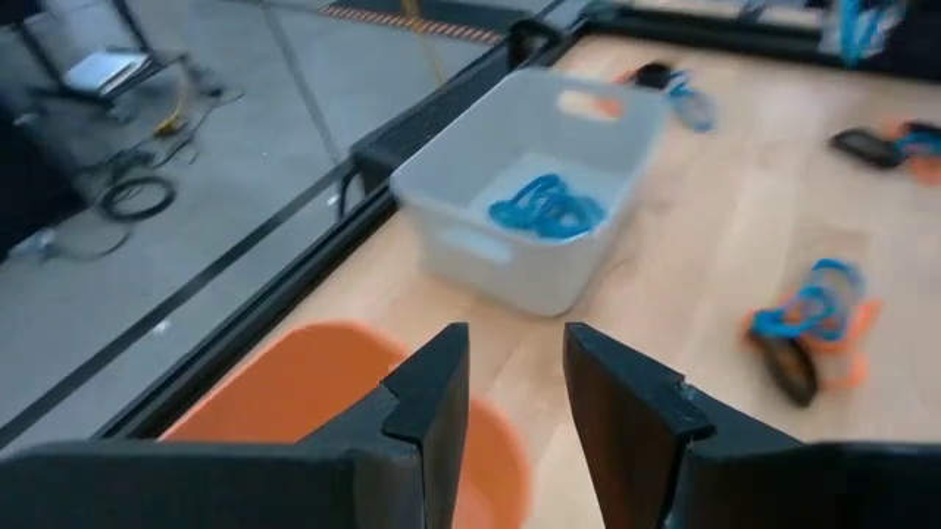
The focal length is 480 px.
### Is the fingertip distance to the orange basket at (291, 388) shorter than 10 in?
Yes.

